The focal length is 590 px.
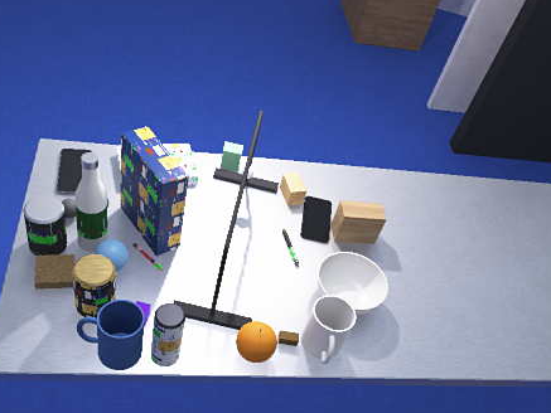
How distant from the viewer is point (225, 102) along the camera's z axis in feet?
8.973

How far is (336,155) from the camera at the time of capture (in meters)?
2.626

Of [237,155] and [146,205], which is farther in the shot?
[237,155]

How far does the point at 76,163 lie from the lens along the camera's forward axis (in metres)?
1.380

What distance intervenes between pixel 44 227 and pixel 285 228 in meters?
0.531

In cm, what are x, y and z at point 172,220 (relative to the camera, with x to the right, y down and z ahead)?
(-20.9, 2.9, 119.5)

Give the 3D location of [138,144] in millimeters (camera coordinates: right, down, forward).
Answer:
(-269, -122, 1165)

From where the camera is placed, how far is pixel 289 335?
3.773 ft

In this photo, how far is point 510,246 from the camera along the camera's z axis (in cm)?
149.6

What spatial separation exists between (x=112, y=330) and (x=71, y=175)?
0.435 m

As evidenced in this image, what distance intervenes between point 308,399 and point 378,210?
0.708 m

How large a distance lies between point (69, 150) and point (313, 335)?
73.4 centimetres

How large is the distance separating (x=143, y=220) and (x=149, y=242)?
0.048 metres

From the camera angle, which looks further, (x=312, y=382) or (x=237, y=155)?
(x=237, y=155)

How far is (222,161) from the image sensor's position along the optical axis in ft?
4.826

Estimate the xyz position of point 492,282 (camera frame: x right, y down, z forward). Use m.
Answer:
(0.507, 0.179, 1.393)

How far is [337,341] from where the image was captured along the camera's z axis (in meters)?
1.107

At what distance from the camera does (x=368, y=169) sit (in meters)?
1.599

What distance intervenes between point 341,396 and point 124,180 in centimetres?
98.1

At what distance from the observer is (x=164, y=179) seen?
1.111 m
